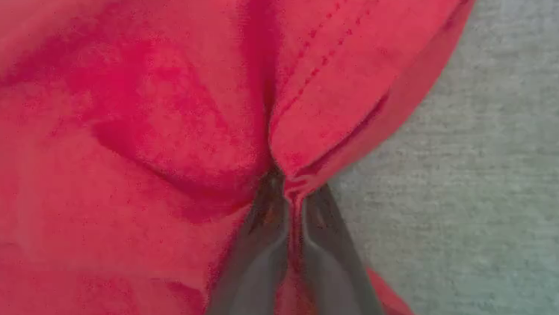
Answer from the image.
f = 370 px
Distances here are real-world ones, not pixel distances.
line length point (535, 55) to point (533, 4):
1.0 centimeters
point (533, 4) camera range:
7.2 centimeters
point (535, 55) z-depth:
7.3 centimeters
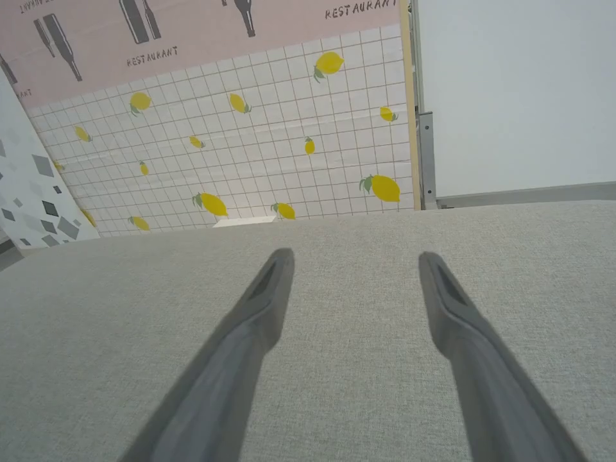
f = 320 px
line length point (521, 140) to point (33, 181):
177.2 centimeters
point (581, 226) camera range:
31.5 centimeters
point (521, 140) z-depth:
91.8 centimeters
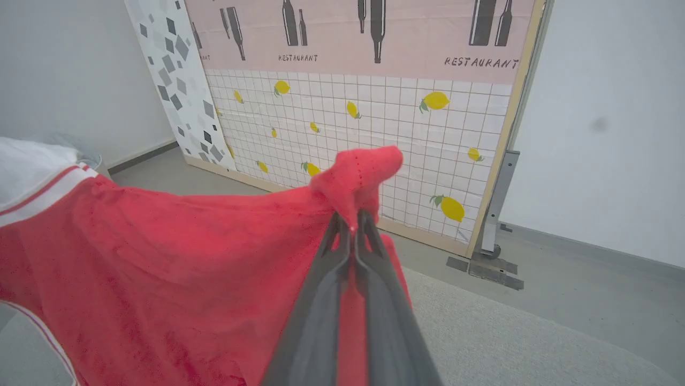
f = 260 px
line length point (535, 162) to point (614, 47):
35.7 centimeters
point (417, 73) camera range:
75.7 centimeters
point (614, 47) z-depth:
64.5 centimeters
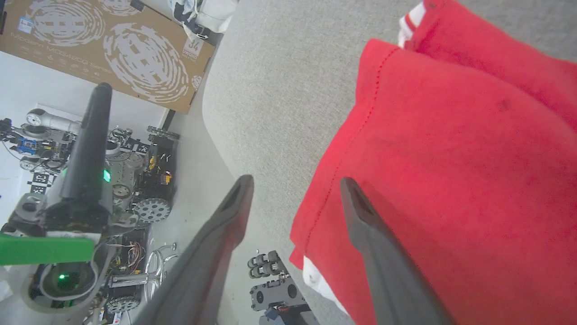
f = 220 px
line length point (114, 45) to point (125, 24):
14.4 centimeters
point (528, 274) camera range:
7.1 centimeters
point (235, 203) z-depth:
8.6 centimeters
